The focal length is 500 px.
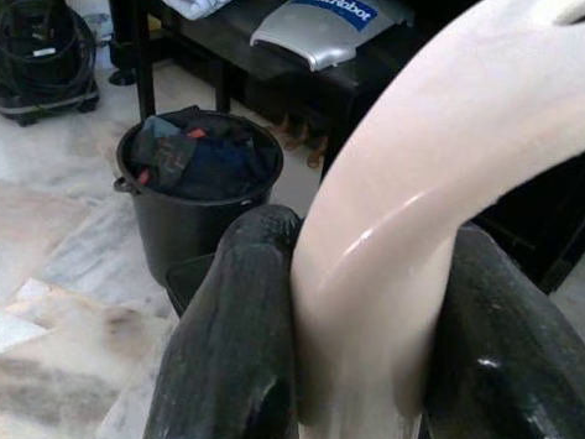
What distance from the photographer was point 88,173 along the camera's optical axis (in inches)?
49.36

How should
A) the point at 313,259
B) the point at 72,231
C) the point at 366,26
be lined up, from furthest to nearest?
the point at 72,231 > the point at 366,26 > the point at 313,259

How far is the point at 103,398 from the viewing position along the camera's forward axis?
2.725 ft

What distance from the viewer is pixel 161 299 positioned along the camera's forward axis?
38.95 inches

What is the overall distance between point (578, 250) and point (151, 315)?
0.845 metres

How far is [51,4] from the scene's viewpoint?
1233 mm

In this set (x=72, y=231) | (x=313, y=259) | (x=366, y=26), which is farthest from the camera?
(x=72, y=231)

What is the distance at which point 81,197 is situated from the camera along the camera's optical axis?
3.889ft

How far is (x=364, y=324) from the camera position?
6.1cm

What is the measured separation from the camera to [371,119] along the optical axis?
0.215ft

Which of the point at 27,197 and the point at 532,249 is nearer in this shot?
the point at 532,249

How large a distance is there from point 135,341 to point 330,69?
0.592 m

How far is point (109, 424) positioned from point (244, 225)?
0.842 meters

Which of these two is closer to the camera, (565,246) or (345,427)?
(345,427)

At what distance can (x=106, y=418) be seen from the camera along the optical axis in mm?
808

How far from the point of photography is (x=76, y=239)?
3.556 ft

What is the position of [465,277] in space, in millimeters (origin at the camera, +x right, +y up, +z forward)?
(23, -8, 68)

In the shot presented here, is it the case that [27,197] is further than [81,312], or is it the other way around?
[27,197]

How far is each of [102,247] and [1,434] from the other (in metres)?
0.414

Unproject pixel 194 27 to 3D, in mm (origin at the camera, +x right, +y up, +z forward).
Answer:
(-184, 364, 946)

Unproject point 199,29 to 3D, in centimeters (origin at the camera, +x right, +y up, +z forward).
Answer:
(-17.3, 35.8, 93.7)

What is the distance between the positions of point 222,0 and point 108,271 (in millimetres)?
576

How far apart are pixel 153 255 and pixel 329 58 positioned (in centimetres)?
48.6
